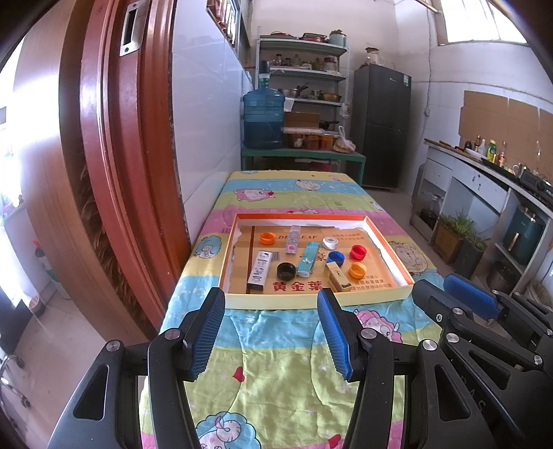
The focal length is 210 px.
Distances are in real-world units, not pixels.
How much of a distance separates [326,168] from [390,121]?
1002mm

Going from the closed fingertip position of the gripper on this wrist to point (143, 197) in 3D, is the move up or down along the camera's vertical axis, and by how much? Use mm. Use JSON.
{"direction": "up", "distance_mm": 95}

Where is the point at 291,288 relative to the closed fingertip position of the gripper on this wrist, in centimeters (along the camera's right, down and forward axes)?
(2.9, 4.5, 18.9)

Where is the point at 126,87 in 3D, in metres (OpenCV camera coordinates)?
(-0.206, -0.209, 0.190)

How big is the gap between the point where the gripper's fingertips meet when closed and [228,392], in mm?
153

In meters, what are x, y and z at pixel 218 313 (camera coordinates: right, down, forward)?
(-0.028, 0.040, 0.103)

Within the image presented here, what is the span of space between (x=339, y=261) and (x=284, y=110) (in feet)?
3.952

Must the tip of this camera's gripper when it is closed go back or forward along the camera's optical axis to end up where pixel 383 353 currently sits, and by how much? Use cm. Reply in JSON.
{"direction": "back", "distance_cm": 6.8}

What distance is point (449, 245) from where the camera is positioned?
3.587 feet

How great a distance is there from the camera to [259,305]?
0.913 feet

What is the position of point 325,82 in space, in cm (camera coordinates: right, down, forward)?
(64.1, -185.7, 202.8)

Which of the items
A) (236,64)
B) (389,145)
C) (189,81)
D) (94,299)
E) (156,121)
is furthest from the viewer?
(389,145)

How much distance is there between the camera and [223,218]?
1.645ft

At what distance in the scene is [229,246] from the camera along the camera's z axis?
37.1cm

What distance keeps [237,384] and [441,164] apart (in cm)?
170.9

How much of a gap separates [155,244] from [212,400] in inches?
10.53

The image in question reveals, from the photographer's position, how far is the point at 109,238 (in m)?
0.328

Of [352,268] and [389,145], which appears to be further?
[389,145]

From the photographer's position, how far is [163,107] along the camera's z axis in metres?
0.263

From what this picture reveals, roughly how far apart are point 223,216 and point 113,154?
31.0 centimetres

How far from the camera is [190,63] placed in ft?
1.018

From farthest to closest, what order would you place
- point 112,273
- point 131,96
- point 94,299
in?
point 94,299 → point 112,273 → point 131,96

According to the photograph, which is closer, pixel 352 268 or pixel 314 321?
pixel 314 321

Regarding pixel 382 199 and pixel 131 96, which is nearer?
pixel 131 96

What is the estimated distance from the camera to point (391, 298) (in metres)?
0.287

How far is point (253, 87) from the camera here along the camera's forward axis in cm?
178.0

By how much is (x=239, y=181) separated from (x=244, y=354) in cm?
62.8
